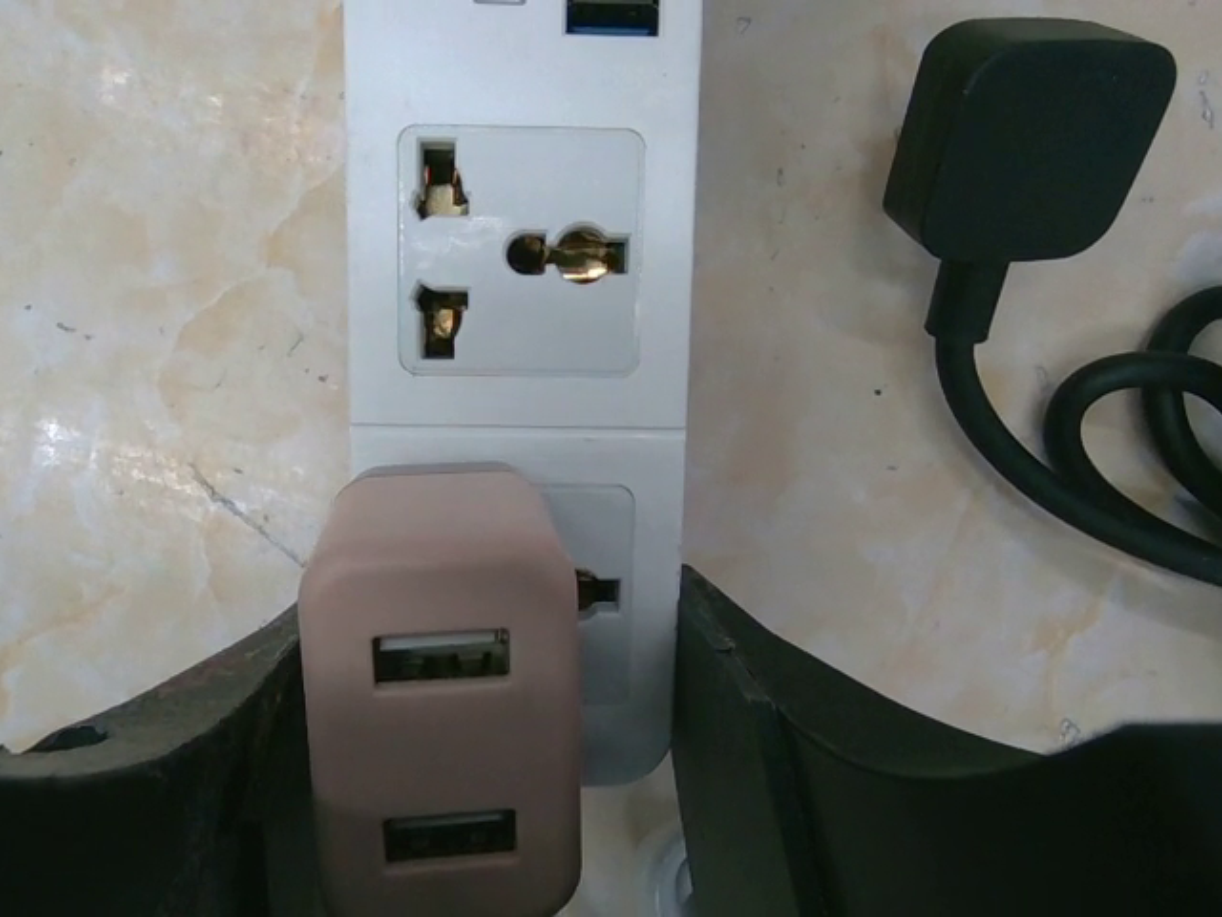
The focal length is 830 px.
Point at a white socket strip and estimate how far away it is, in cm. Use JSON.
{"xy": [520, 96], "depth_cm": 10.7}
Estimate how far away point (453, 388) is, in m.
0.113
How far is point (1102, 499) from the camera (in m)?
0.171
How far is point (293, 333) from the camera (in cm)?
15.7
